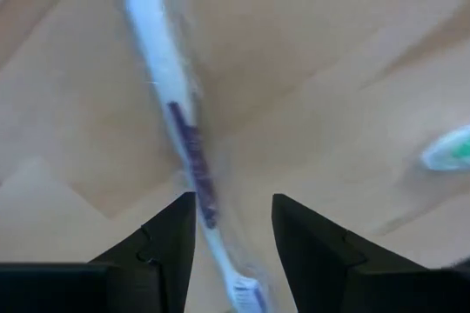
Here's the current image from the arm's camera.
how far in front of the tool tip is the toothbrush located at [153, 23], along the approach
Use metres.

0.009 metres

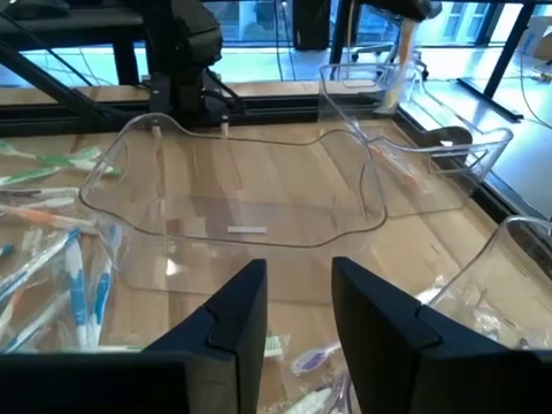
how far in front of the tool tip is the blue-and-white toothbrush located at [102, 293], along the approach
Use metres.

0.189 metres

